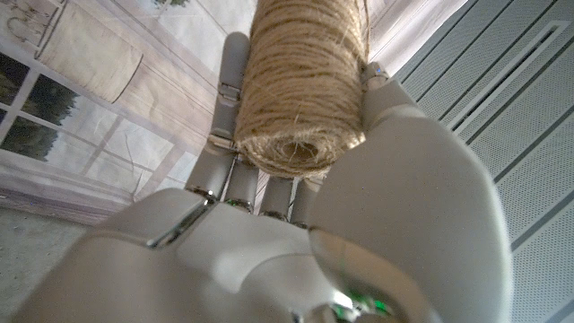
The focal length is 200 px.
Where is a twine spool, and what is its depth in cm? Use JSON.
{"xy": [298, 129], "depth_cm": 8.3}
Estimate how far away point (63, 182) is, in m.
0.445
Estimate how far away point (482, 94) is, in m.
1.132
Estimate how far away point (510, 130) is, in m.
0.999
